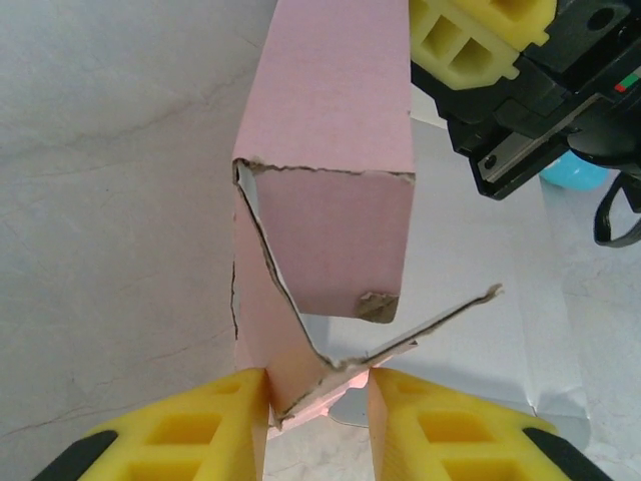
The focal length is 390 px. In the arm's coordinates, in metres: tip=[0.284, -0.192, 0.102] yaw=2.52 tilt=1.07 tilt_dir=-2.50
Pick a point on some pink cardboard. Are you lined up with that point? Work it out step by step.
Pink cardboard: at (324, 142)
Where the gripper would land if lowered vertically: (217, 424)
Gap right in the picture ≈ -0.024 m, ignoring height (the point only appears right of the landing spot because of the viewpoint)
Gap up in the picture ≈ 0.030 m
Picture right, in the arm's axes = (cos(yaw), sin(yaw)) = (cos(2.52), sin(2.52)) = (-0.813, 0.582)
Picture up, in the arm's axes = (-sin(yaw), cos(yaw)) = (-0.582, -0.813)
Move = gap right * picture right + gap up * picture up = -0.024 * (-0.813, 0.582) + 0.030 * (-0.582, -0.813) = (0.002, -0.038) m
Target = tip + move = (0.284, -0.192) + (0.002, -0.038) = (0.286, -0.230) m
Distance to move = sqrt(0.002^2 + (-0.038)^2) = 0.038 m
Lined up (within 0.02 m)? 0.038 >= 0.02, so no
